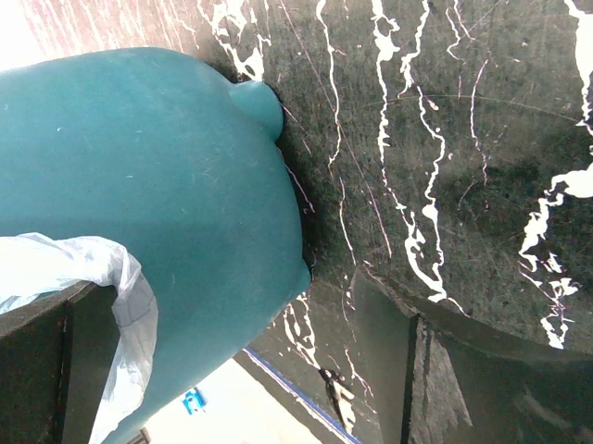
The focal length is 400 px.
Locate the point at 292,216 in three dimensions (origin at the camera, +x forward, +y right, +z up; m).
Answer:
(0.223, -0.003, 0.003)

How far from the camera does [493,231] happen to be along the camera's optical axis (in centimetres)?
15.8

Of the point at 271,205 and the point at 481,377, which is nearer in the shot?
the point at 481,377

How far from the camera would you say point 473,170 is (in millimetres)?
153

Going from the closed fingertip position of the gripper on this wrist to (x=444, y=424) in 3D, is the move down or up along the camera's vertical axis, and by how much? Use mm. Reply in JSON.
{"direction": "down", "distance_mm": 21}

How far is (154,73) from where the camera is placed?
0.631 feet

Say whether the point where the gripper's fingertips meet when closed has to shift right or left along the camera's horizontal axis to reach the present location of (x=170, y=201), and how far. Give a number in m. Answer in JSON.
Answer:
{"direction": "left", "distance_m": 0.033}

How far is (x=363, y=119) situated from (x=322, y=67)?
3.1 cm

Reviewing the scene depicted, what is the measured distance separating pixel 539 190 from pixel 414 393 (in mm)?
83

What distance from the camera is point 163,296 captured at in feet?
0.539

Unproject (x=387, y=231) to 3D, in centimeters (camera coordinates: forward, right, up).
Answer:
(20.1, 4.4, -0.5)

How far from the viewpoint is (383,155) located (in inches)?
7.16

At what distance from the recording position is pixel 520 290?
6.30 inches

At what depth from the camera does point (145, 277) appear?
6.24 inches

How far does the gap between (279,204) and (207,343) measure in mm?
79

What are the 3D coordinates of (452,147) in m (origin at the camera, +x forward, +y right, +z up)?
(0.155, 0.058, 0.028)

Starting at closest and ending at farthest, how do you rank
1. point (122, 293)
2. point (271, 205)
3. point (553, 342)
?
point (122, 293) → point (553, 342) → point (271, 205)

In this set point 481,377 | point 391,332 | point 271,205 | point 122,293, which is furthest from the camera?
point 271,205

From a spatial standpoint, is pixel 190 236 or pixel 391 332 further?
pixel 190 236

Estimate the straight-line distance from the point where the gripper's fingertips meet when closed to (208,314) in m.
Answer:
0.049

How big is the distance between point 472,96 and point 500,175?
0.029 m

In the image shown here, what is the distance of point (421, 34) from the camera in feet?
0.473

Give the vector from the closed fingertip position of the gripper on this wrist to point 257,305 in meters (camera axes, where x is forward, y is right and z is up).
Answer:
(0.067, 0.000, -0.026)

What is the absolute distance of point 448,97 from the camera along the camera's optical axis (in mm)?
147

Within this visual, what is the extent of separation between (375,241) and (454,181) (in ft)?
0.197

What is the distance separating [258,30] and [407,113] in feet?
0.312
